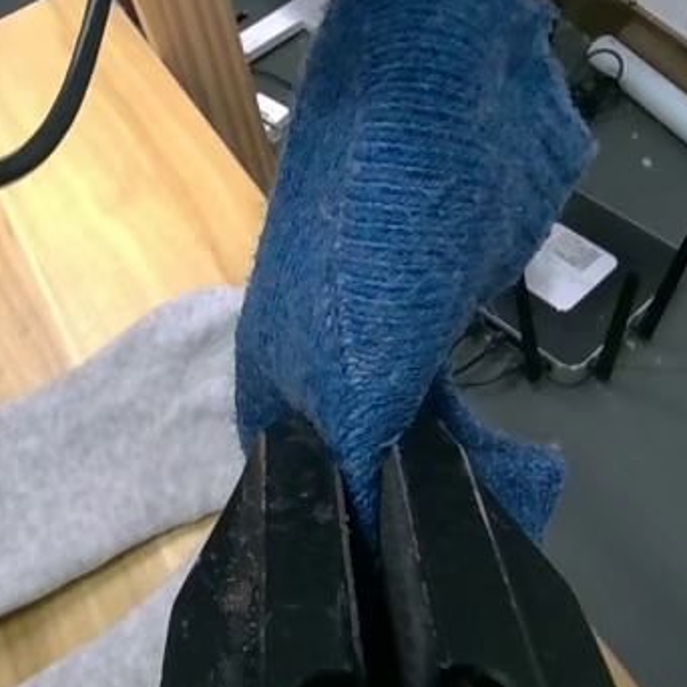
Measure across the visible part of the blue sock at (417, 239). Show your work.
Physical size ≈ 3.4 cm
Edge pixels: (265, 225), (535, 250)
Size in pixels = √((535 − 265)² + (250 − 225)²) = 271 px
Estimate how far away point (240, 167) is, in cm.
34.5
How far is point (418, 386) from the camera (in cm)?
8.2
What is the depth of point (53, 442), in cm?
28.2
